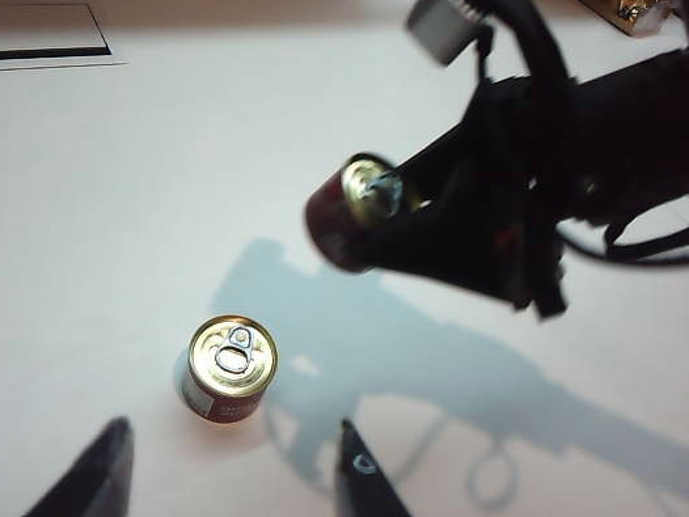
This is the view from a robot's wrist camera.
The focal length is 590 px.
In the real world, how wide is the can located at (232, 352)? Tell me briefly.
In reality, the can located at (232, 352) is 5.0 cm wide.
